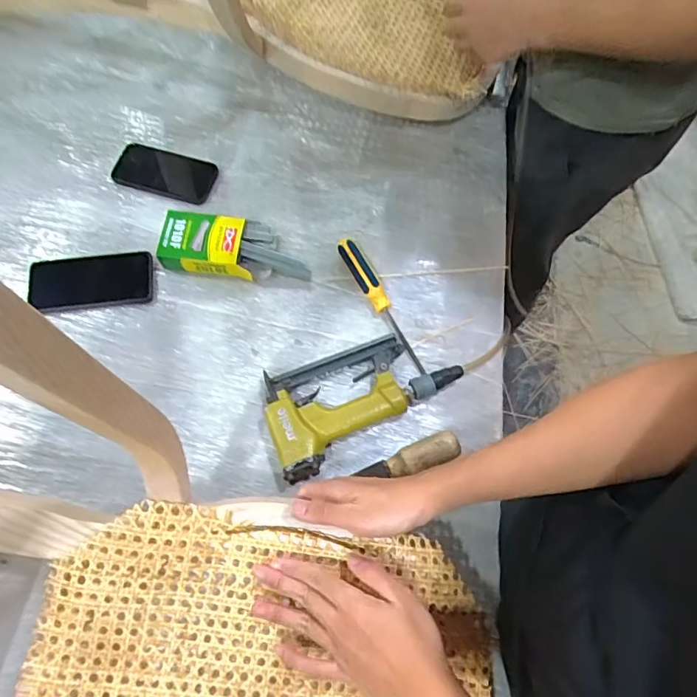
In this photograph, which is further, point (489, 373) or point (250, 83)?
point (250, 83)

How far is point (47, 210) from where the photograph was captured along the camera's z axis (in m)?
0.709

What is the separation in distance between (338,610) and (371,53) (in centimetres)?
73.8

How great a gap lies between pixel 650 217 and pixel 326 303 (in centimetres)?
145.4

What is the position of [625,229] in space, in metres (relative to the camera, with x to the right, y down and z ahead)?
(0.910, -0.392, 1.625)

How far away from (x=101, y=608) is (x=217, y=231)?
1.491 ft

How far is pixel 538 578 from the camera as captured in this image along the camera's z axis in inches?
17.61

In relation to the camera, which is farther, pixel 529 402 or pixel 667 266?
pixel 667 266

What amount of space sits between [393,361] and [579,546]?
0.314 m

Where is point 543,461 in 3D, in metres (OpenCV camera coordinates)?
(0.162, 0.094, 0.411)

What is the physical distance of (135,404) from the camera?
0.344 meters

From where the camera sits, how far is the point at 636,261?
160.7 centimetres

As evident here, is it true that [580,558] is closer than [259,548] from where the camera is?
Yes

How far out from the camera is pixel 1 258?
676 millimetres

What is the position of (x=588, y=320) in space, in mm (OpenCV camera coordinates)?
(743, -88, 1528)

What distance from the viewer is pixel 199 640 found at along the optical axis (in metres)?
0.464

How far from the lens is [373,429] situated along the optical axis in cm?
62.3

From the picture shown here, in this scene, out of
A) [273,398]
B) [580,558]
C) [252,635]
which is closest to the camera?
[580,558]

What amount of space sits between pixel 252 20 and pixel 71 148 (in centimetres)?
32.9

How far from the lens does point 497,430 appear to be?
0.643 meters

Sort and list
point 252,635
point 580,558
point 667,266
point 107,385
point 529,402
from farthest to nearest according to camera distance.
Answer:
point 667,266, point 529,402, point 252,635, point 580,558, point 107,385

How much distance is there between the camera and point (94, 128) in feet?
2.481

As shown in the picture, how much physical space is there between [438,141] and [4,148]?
0.660 metres
